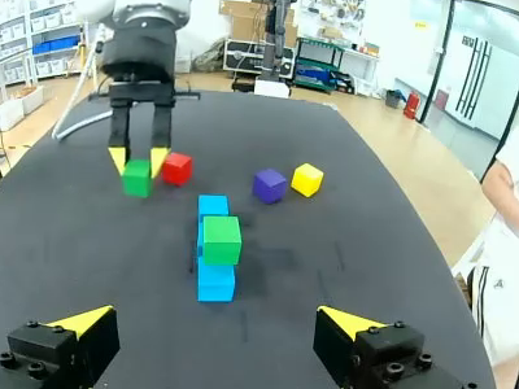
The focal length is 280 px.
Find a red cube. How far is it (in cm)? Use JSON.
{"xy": [175, 165], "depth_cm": 34.3}
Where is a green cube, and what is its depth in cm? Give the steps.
Location: (222, 231)
Edge pixels: (221, 217), (221, 265)
Apparent size = 265 - 217 = 48 px
Real size: about 4.0 cm
Distance from the camera = focal length * real size / apparent size = 280 * 4.0 / 48 = 23.3 cm
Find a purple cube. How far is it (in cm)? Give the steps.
Location: (267, 184)
Edge pixels: (257, 173), (282, 198)
Apparent size = sqrt((282 - 257)^2 + (198 - 173)^2) = 35 px
Real size: about 4.5 cm
Distance from the camera = focal length * real size / apparent size = 280 * 4.5 / 35 = 36.0 cm
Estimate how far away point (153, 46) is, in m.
0.216
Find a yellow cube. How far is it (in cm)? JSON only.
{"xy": [309, 178], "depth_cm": 35.2}
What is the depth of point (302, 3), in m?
3.301
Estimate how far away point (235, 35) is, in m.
3.303
